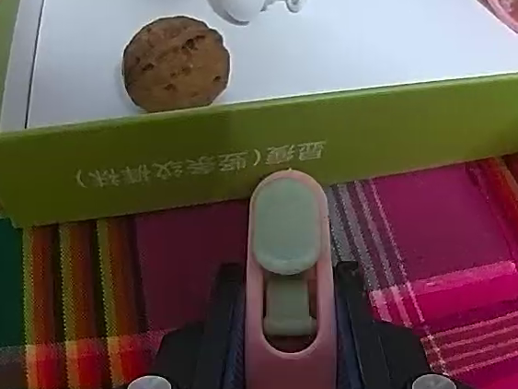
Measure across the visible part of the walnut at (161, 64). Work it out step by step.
Actual span ≈ 2.9 cm
Edge pixels: (123, 69), (229, 56)
Span in pixels = √((229 - 123)² + (69 - 56)²) = 107 px
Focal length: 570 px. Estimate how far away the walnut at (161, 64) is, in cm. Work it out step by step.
Distance from the camera = focal length × actual span / span in pixels = 570 × 2.9 / 107 = 15.4 cm
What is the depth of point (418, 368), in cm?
8.5
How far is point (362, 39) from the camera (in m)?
0.191
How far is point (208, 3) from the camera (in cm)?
19.8
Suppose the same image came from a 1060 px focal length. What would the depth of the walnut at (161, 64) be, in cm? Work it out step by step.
Distance from the camera = focal length × actual span / span in pixels = 1060 × 2.9 / 107 = 28.7 cm
